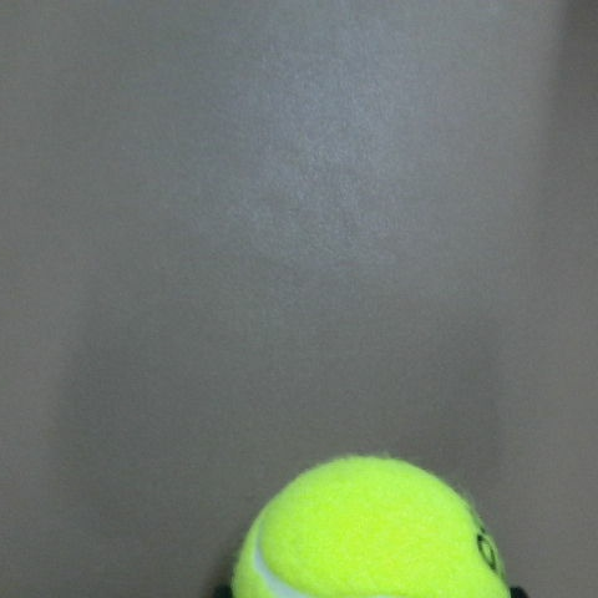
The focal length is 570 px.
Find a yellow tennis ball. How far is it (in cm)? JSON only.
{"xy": [364, 526], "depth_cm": 15.0}
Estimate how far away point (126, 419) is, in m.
0.185
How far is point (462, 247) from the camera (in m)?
0.217
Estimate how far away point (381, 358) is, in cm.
20.3
